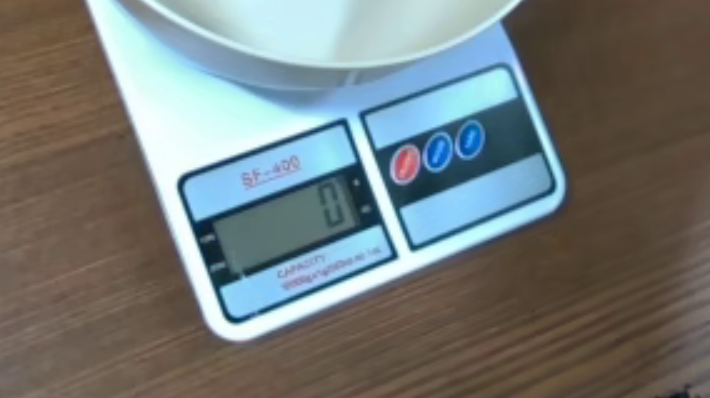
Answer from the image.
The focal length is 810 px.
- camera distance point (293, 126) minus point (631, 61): -7 centimetres
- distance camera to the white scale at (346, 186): 30 centimetres
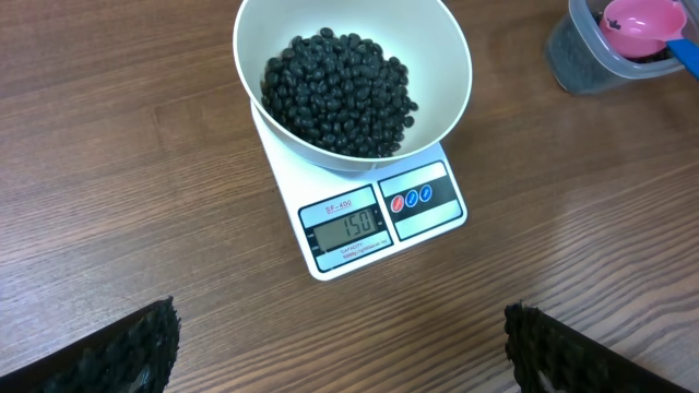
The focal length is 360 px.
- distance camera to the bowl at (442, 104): 28 centimetres
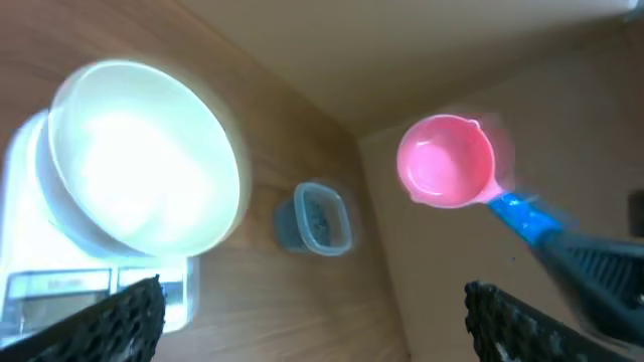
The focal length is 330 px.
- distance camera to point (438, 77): 85 centimetres
